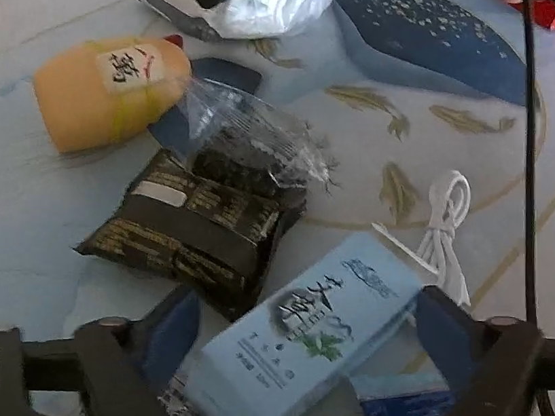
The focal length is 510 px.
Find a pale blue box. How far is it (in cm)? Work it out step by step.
Location: (307, 340)
Endpoints: (273, 294), (344, 376)
Size in pixels = sqrt((344 - 273)**2 + (376 - 294)**2) = 108 px
Actual size ~ 3.2 cm
Depth = focal length * actual size / size in pixels = 510 * 3.2 / 108 = 15.1 cm
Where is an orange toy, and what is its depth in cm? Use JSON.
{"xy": [110, 92], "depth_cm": 19.7}
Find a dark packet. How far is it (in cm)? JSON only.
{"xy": [191, 231], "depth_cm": 17.0}
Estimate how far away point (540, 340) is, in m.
0.09
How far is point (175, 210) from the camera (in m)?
0.17
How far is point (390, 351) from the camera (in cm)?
17.5
